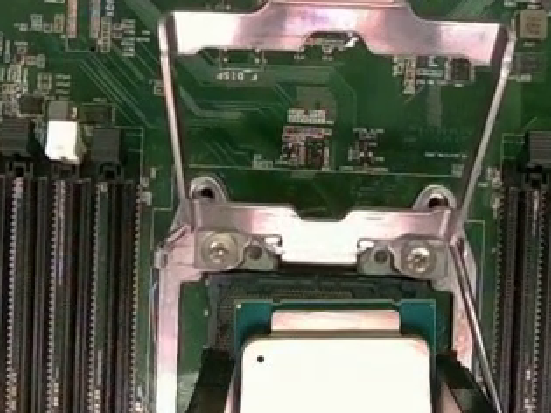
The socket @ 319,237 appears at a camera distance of 6.4 inches.
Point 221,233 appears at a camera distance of 6.5 inches.
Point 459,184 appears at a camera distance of 6.7 inches.
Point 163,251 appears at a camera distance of 6.7 inches.
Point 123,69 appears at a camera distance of 6.7 inches.
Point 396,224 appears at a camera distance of 6.5 inches.
